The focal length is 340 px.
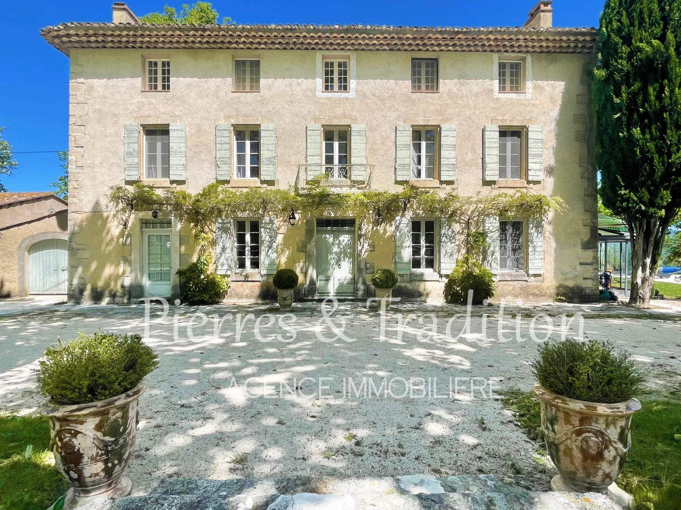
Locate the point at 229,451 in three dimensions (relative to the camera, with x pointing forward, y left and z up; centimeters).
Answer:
(244, 81, -143)

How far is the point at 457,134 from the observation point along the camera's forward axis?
31.3 ft

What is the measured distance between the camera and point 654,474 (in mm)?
2100

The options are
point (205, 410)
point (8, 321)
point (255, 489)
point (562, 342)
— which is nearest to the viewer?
point (255, 489)

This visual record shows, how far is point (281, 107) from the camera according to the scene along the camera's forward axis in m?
9.50

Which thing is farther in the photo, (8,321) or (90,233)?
(90,233)

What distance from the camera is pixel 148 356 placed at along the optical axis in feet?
7.45

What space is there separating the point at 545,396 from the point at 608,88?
32.1 ft

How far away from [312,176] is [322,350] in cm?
574

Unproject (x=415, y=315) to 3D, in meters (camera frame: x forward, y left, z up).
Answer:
(7.69, -1.72, -1.40)

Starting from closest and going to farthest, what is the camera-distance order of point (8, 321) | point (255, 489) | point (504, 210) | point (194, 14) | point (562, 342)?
1. point (255, 489)
2. point (562, 342)
3. point (8, 321)
4. point (504, 210)
5. point (194, 14)

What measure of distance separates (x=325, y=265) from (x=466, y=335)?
476cm

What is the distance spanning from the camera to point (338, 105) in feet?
31.2

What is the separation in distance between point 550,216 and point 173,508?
10636mm

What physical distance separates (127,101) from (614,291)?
55.0 ft

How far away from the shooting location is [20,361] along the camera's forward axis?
15.1 ft

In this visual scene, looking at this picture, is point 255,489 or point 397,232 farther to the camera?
point 397,232

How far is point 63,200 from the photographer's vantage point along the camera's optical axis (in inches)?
516

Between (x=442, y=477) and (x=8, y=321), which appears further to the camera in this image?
(x=8, y=321)

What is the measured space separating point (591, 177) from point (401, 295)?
6358 millimetres

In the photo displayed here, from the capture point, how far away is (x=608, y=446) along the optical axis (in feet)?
6.03

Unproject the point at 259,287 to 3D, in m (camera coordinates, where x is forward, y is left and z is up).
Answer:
(9.53, 2.31, -0.92)

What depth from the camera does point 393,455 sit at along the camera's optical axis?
2.38m
